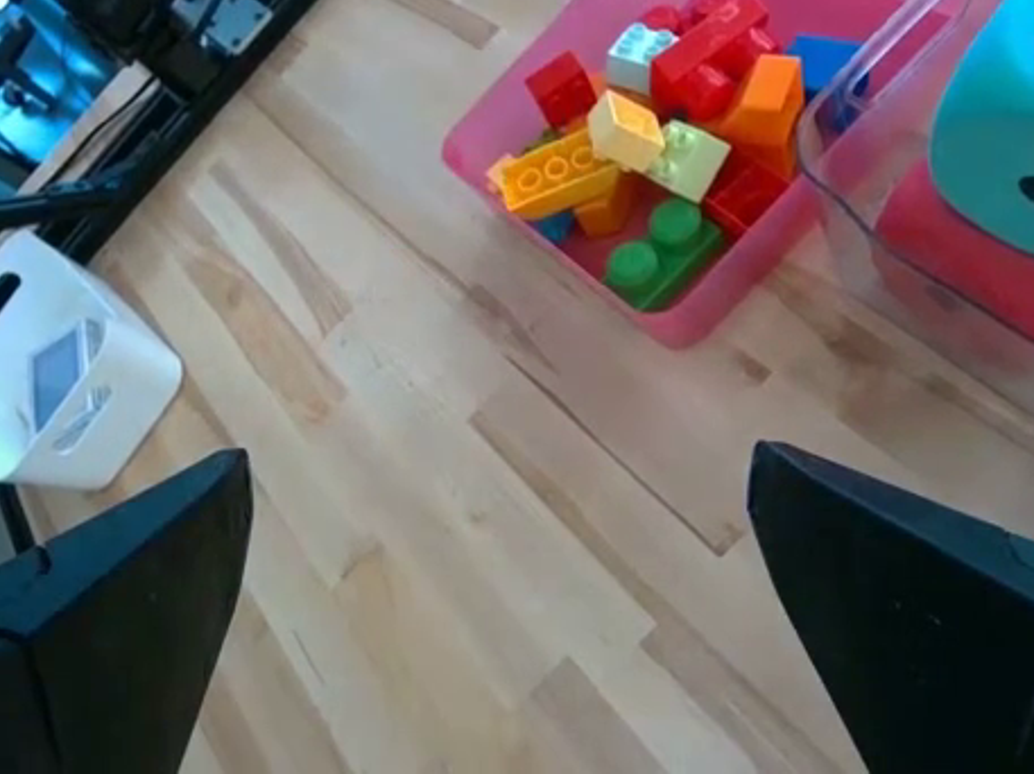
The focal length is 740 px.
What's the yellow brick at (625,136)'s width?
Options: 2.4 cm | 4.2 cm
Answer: 4.2 cm
